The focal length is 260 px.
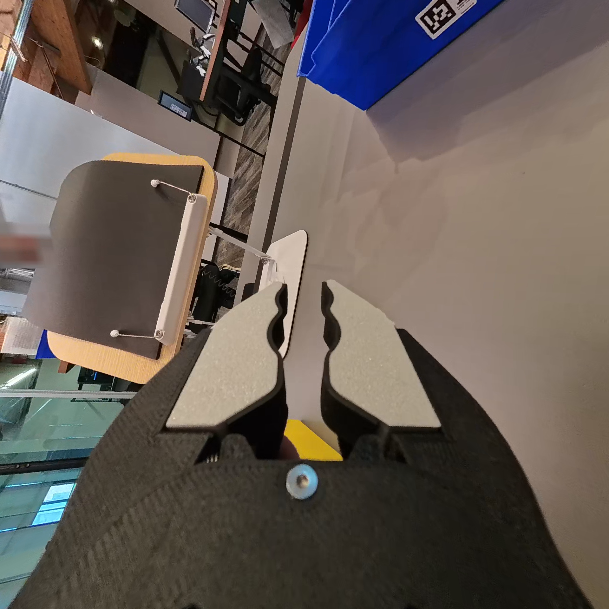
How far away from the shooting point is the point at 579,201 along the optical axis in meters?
0.151

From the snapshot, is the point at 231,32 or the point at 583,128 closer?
the point at 583,128

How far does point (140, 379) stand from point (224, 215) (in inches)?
193.77

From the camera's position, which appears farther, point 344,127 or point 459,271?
point 344,127

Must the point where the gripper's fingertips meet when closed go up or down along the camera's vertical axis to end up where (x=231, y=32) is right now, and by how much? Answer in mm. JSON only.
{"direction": "up", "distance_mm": 1989}

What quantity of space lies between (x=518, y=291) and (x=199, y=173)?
15.88 inches

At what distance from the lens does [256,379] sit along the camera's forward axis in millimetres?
74

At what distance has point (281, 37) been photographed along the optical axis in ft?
9.328

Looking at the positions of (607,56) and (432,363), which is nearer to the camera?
(432,363)

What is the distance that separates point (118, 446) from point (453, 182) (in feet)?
0.902

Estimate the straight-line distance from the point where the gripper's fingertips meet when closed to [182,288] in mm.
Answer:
266

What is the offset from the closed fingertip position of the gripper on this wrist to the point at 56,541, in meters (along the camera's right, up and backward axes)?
(-0.044, -0.052, 0.098)

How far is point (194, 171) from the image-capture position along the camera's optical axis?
37.9cm

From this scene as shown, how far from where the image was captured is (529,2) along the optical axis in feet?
0.648

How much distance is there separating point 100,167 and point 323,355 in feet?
1.552

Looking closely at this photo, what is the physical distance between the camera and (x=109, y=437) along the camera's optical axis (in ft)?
0.197

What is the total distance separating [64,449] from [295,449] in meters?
5.949

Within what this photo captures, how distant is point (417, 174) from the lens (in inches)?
10.13

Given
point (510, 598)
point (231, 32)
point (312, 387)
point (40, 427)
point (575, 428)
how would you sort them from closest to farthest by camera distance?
point (510, 598)
point (575, 428)
point (312, 387)
point (231, 32)
point (40, 427)

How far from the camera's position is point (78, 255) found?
41.4 centimetres

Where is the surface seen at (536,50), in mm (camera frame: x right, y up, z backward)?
(170, 186, -187)

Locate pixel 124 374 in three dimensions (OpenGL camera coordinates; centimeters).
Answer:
(-25.8, -10.1, -36.6)

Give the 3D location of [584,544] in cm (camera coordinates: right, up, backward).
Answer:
(13.6, -11.6, -12.4)

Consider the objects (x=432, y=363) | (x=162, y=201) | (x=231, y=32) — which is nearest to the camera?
(x=432, y=363)

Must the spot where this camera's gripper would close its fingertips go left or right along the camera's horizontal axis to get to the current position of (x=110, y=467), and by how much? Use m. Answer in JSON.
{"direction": "left", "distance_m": 0.042}

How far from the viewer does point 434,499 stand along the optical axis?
47mm

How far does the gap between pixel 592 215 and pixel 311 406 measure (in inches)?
11.69
